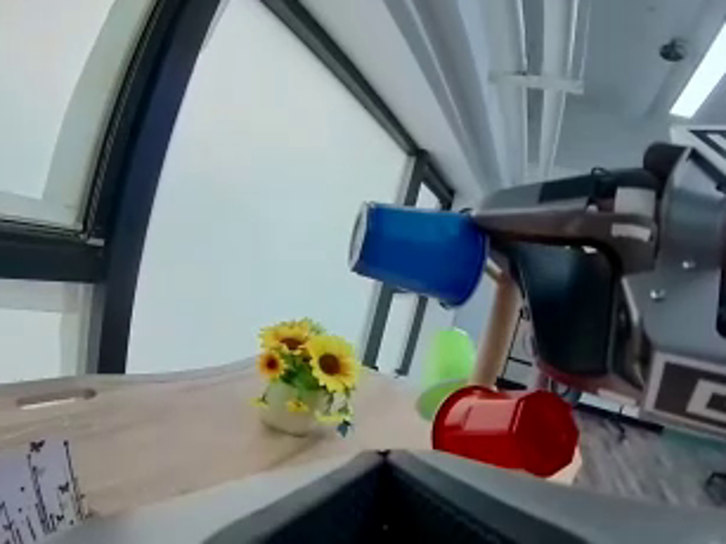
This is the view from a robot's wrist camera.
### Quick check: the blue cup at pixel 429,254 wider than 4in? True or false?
false

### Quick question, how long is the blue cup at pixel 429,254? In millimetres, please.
My estimate is 84mm.

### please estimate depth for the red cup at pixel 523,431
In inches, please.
Around 7.1in.

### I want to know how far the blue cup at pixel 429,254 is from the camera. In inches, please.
The blue cup at pixel 429,254 sits about 8.8in away.

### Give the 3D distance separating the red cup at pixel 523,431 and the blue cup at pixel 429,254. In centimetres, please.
Somewhere around 11.9cm.

